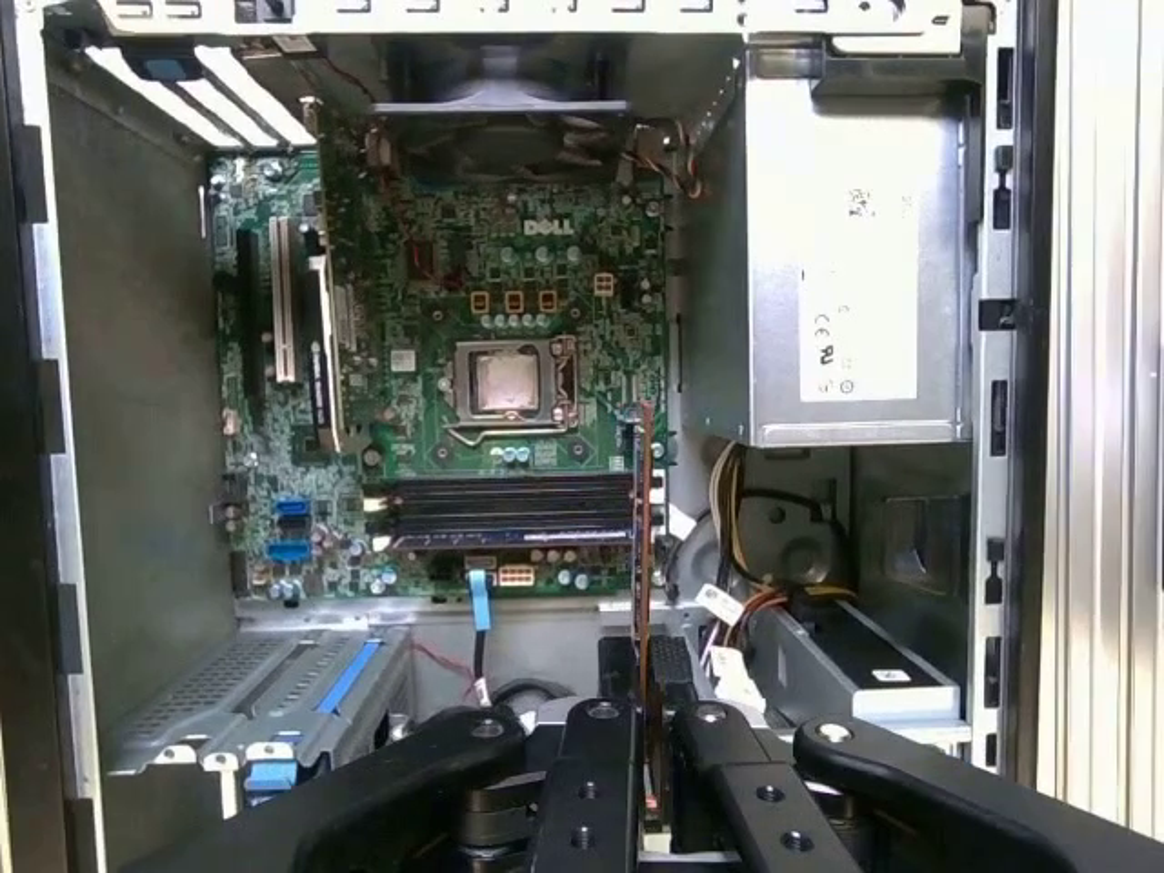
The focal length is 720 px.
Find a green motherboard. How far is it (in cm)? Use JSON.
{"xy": [426, 341], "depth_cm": 39.3}
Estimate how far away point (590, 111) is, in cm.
25.1
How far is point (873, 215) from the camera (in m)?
0.253
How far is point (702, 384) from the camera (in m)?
0.346
